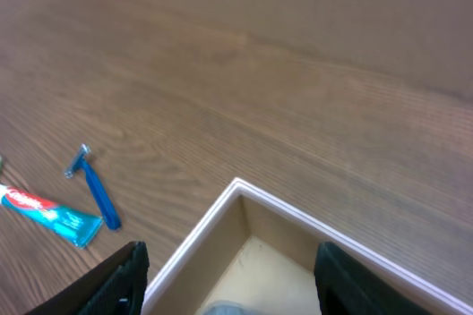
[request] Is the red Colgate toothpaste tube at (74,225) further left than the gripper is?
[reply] yep
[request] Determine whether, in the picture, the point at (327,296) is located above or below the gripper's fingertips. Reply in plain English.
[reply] The point at (327,296) appears below the gripper's fingertips in the picture.
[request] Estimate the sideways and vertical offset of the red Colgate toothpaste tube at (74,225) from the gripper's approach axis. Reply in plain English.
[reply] It's 0.159 metres left and 0.122 metres down in the gripper's frame.
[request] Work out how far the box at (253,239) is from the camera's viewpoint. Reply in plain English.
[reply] 0.273 metres from the camera.
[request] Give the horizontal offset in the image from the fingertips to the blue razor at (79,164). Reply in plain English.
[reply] For the blue razor at (79,164): 0.184 metres left.
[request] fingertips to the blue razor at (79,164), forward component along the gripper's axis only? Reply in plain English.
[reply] Approx. 0.247 metres.
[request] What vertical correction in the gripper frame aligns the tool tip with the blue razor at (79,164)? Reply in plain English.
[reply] The gripper's vertical error to the blue razor at (79,164), expressed in its own frame, is 0.091 metres down.
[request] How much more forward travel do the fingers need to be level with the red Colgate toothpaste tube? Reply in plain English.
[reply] Still 0.169 metres.
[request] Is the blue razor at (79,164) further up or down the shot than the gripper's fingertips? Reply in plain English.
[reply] In the shot, the blue razor at (79,164) appears further up.
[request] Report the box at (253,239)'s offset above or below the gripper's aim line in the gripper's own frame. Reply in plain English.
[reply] The TCP, moving up or down in the tool frame to center on the box at (253,239), needs to go 0.117 metres down.
